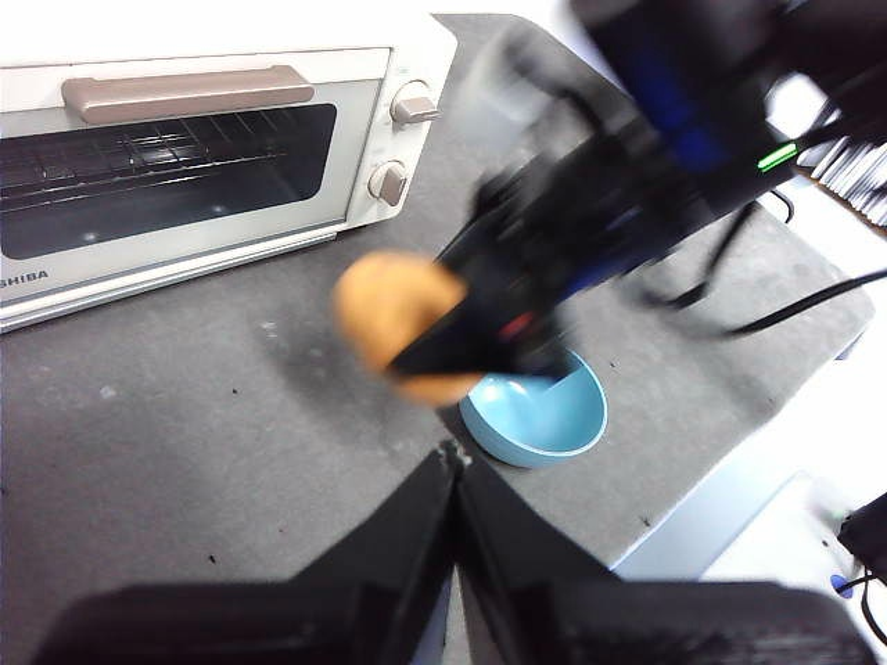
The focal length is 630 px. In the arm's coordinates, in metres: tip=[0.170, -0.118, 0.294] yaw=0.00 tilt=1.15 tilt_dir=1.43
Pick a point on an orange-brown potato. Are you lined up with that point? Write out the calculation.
Orange-brown potato: pixel (392, 294)
Spot straight below the gripper: below the image
Gap right in the image ≈ -0.001 m
Gap up in the image ≈ 0.162 m
Image right, in the arm's axes = (cos(yaw), sin(yaw)) = (cos(0.00), sin(0.00)) = (1.000, 0.000)
Image up, in the arm's axes = (-sin(yaw), cos(yaw)) = (0.000, 1.000)
Move = gap right × image right + gap up × image up = -0.001 × (1.000, 0.000) + 0.162 × (0.000, 1.000) = (-0.001, 0.162) m
Target = tip + move = (0.170, -0.118) + (-0.001, 0.162) = (0.169, 0.044) m
Distance to move = √((-0.001)² + 0.162²) = 0.162 m
Lined up (within 0.02 m)? 0.162 ≥ 0.02, so no
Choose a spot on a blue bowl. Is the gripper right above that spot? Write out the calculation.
Blue bowl: pixel (531, 421)
Spot straight below the gripper: below the image
Gap right in the image ≈ 0.154 m
Gap up in the image ≈ 0.247 m
Image right, in the arm's axes = (cos(yaw), sin(yaw)) = (cos(0.00), sin(0.00)) = (1.000, 0.000)
Image up, in the arm's axes = (-sin(yaw), cos(yaw)) = (0.000, 1.000)
Move = gap right × image right + gap up × image up = 0.154 × (1.000, 0.000) + 0.247 × (0.000, 1.000) = (0.154, 0.247) m
Target = tip + move = (0.170, -0.118) + (0.154, 0.247) = (0.324, 0.129) m
Distance to move = √(0.154² + 0.247²) = 0.291 m
Lined up (within 0.02 m)? 0.291 ≥ 0.02, so no
